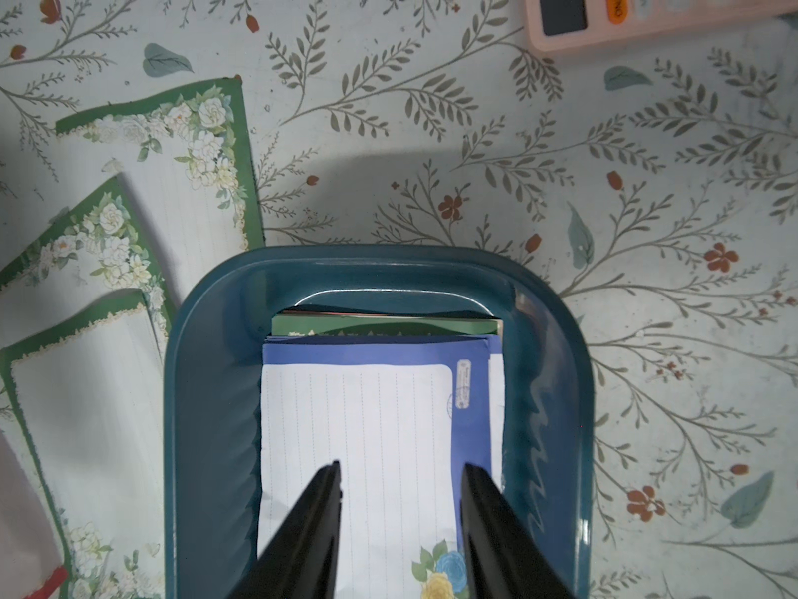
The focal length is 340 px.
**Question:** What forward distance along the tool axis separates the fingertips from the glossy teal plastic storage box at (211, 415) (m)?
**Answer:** Around 0.048 m to go.

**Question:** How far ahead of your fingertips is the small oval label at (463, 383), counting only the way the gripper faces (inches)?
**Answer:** About 2.9 in along the axis.

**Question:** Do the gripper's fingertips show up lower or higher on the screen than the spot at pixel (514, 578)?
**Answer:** The gripper's fingertips are higher in the shot.

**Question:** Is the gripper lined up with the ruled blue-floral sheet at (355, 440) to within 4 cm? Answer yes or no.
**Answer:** No

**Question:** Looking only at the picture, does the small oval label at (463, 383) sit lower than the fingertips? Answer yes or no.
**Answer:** No.

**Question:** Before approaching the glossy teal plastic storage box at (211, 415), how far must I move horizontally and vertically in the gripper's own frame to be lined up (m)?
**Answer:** Move 0.087 m left and 0.024 m down.

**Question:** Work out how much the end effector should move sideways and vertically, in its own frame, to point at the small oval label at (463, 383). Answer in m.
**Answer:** The alignment correction needed for the small oval label at (463, 383) in the tool frame is 0.029 m right and 0.028 m down.

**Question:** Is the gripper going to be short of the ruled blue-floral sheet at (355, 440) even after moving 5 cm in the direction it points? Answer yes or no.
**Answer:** Yes

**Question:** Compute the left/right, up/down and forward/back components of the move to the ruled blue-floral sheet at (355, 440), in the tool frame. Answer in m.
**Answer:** It's 0.027 m left, 0.056 m down and 0.064 m forward.

